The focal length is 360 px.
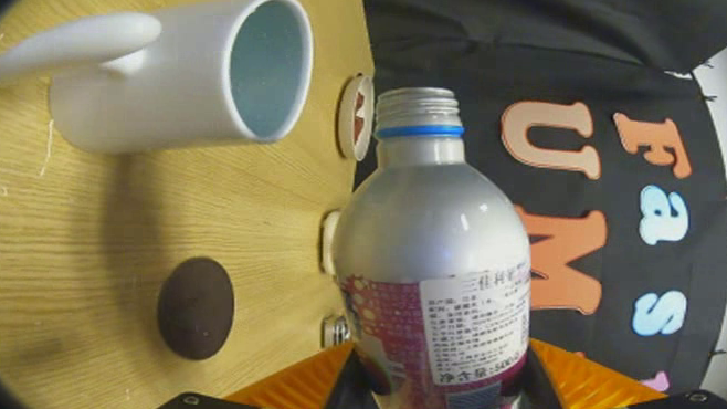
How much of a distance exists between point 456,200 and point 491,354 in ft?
0.180

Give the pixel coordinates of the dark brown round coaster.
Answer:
(195, 307)

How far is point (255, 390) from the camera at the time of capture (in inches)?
3.76

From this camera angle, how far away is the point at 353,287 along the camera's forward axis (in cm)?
10.3

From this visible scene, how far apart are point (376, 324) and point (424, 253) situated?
0.101ft

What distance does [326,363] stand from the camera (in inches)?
4.66

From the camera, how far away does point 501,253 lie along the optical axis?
92 millimetres

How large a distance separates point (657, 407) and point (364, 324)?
9.2 cm

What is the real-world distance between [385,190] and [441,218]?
0.062 ft

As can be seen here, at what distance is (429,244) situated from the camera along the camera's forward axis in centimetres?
8.9

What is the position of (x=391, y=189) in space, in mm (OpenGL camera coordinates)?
(8, 5, -99)

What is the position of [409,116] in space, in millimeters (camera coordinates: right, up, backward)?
(13, 29, -99)

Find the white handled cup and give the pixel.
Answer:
(183, 80)

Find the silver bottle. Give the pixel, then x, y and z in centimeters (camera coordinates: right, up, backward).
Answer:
(431,245), at (1.7, -1.2, -8.9)

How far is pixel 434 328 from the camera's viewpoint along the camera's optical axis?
92 millimetres

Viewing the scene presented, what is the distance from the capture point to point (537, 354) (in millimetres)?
109

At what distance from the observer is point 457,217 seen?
9.1 centimetres

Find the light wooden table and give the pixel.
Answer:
[51,269]
